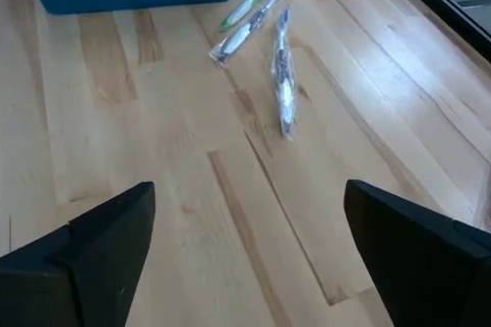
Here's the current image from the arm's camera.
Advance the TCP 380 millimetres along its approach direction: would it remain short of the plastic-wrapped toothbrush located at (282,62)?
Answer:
No
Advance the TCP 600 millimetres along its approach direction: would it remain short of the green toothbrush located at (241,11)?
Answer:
No
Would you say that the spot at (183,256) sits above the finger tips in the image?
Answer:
No.
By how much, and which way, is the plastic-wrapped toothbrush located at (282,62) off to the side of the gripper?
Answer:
Maybe 51 millimetres right.
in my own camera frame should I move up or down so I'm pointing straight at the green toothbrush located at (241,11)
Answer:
In the picture, up.
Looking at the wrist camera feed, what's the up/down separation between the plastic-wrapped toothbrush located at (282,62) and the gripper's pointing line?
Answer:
Estimate: 7 millimetres up.
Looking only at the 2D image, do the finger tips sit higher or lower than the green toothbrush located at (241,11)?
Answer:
In the 2D image, the finger tips appear lower than the green toothbrush located at (241,11).
